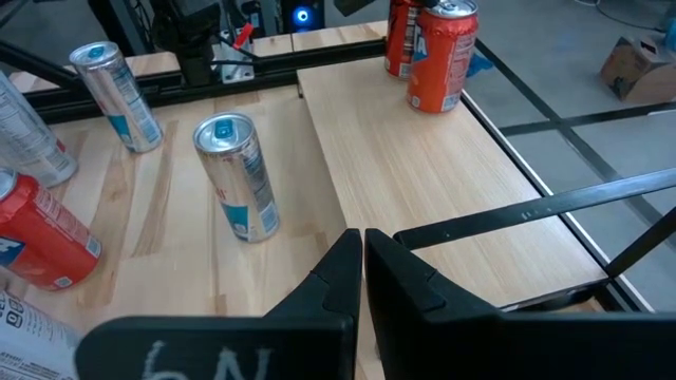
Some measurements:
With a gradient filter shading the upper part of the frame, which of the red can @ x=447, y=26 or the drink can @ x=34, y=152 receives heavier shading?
The red can
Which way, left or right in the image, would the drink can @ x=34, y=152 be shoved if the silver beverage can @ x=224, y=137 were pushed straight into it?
Left
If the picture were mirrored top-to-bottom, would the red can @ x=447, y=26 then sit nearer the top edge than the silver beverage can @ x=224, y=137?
No
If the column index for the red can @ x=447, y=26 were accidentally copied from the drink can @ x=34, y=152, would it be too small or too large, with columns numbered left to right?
Too small
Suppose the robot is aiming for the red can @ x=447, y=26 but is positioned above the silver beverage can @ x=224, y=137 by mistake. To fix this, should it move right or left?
Right
